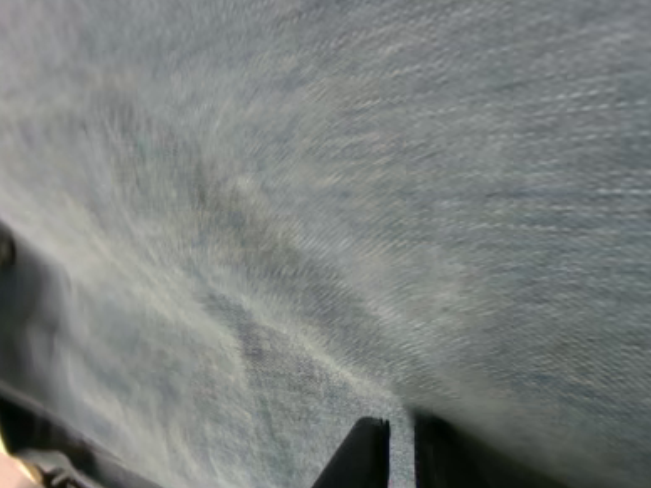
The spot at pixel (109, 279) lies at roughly 16.3 cm from the camera.
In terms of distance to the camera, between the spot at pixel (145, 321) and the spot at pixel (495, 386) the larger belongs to the spot at pixel (145, 321).
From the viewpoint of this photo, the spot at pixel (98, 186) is 14.7 cm away.
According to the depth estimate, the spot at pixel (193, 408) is 14.5 cm from the camera.
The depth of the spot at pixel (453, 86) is 7.1 cm.
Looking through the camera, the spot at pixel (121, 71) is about 12.3 cm away.
